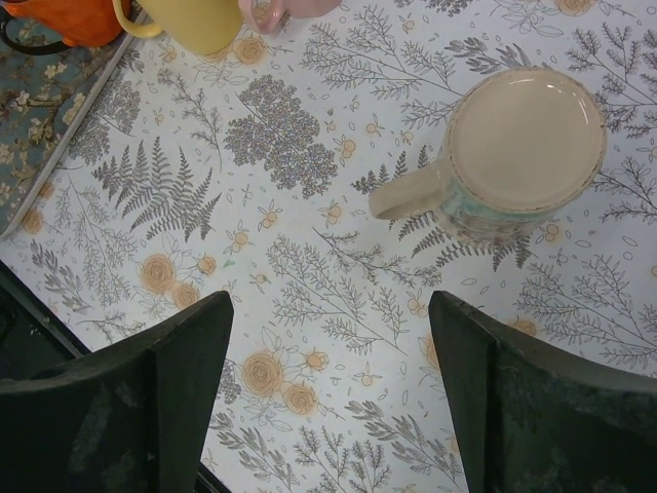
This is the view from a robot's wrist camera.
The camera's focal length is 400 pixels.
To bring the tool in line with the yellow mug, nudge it left.
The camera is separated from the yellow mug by 362 millimetres.
